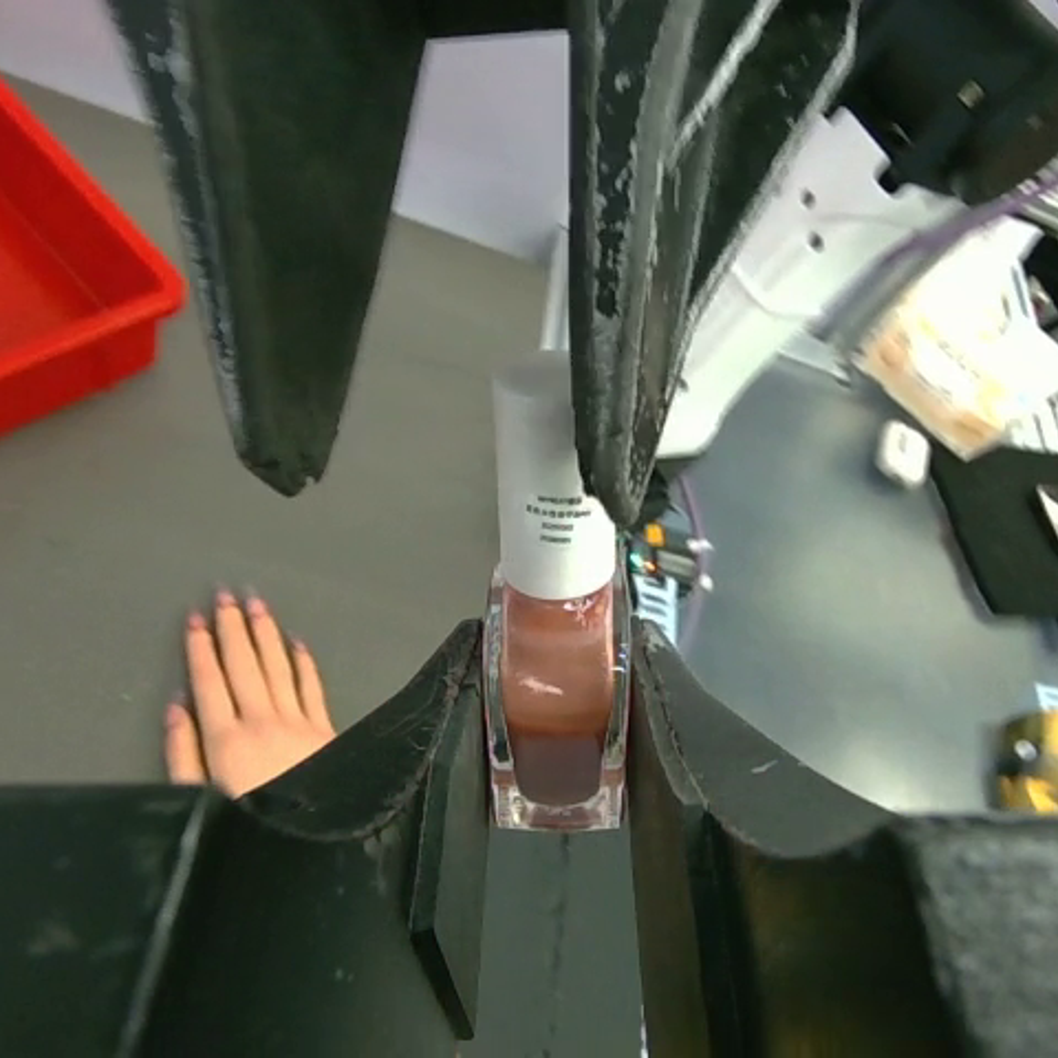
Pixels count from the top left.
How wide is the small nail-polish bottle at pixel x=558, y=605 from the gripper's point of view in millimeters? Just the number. 19
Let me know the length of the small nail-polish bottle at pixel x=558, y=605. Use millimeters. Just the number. 67
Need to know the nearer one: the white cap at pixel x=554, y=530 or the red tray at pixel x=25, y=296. white cap
